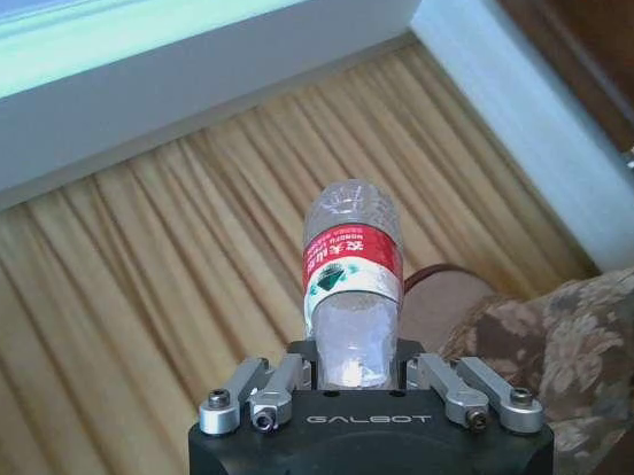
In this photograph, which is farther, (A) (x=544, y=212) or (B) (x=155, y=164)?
(A) (x=544, y=212)

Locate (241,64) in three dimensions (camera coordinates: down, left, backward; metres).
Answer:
(-0.782, 0.339, -2.070)

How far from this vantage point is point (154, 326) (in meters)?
2.081

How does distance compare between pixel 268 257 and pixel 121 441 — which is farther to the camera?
pixel 268 257

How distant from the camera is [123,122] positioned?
1.942 metres

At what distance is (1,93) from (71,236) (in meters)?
0.827

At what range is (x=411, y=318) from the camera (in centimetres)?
177.3

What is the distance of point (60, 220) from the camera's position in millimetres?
2139

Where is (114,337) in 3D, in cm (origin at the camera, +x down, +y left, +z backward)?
(44.8, 90.0, -202.3)

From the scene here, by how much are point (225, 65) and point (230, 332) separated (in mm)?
1211

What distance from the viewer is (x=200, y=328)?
213.1cm

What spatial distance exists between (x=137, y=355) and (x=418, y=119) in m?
2.144

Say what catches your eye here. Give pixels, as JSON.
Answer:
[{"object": "bottle", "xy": [353, 254]}]

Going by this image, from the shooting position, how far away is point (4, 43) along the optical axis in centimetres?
149.2

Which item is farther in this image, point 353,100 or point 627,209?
point 353,100

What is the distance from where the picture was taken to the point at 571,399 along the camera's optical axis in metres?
1.238

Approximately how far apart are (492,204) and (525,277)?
49.6cm

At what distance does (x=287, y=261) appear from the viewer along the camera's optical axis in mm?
2368
